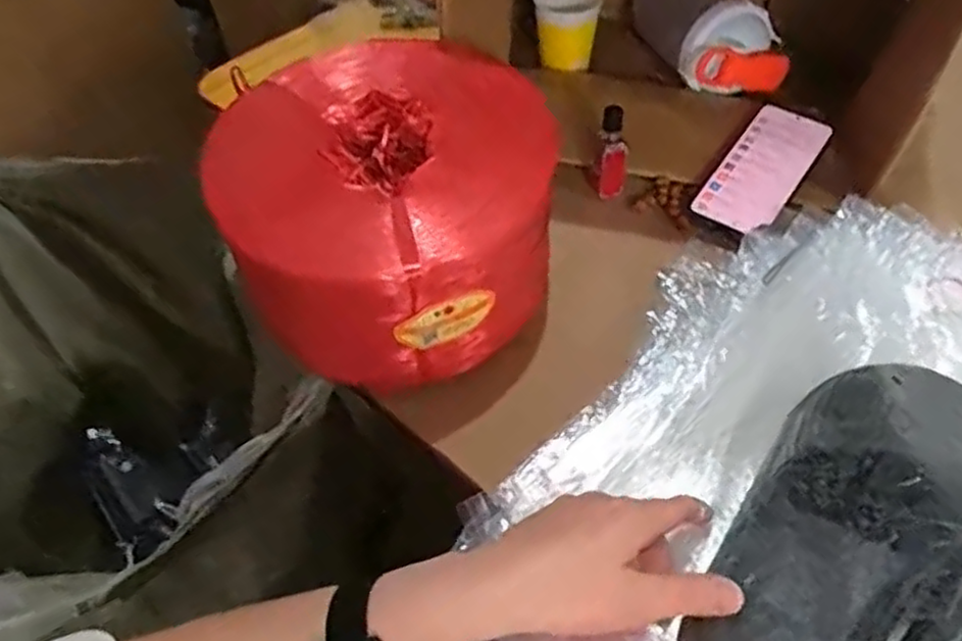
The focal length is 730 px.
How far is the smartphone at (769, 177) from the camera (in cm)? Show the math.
Opposite edges: (803, 116), (721, 225)
Actual size across the line of sight ≈ 12.8 cm
Size in the image = √((803 − 721)² + (225 − 116)²) = 136 px
Depth = focal length × actual size / size in the image = 730 × 12.8 / 136 = 68.7 cm
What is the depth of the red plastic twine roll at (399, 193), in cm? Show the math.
Opposite edges: (199, 169), (556, 169)
Actual size across the line of sight ≈ 28.6 cm
Size in the image = 556 − 199 = 357 px
Depth = focal length × actual size / size in the image = 730 × 28.6 / 357 = 58.5 cm
